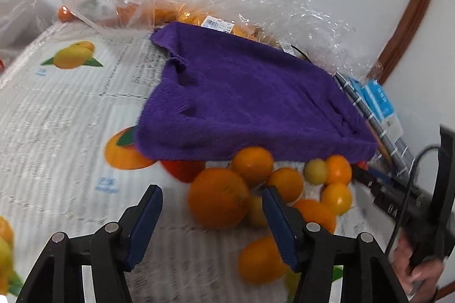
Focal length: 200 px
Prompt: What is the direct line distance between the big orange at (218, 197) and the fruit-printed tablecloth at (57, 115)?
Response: 157mm

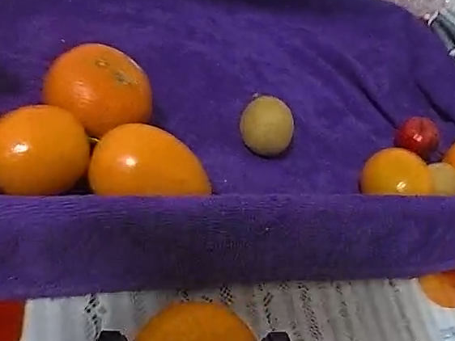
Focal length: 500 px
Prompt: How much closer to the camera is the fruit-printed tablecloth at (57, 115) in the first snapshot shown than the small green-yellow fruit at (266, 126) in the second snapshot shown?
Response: 69mm

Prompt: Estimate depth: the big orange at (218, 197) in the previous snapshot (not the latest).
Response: 112mm

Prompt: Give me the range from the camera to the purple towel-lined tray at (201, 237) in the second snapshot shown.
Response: 147mm

